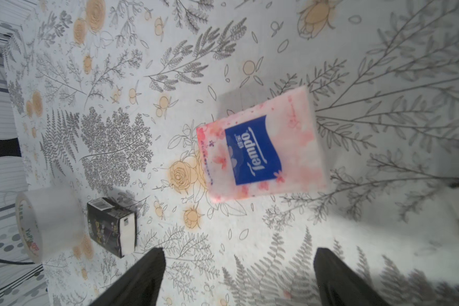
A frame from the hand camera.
The fingertips would come level with the pink-white packet at column 261, row 151 after a forward move of 1.1 in.
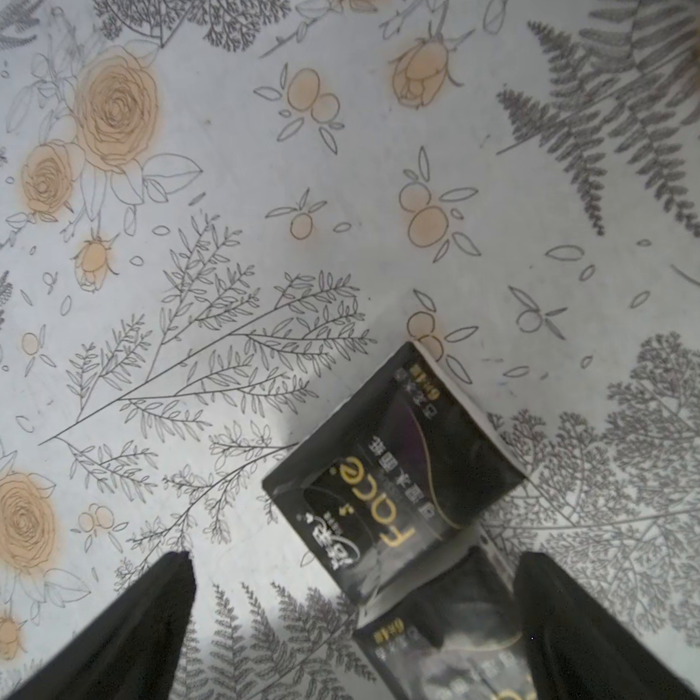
The fingertips would come level with the black packet at column 400, row 470 after a forward move of 0.8 in.
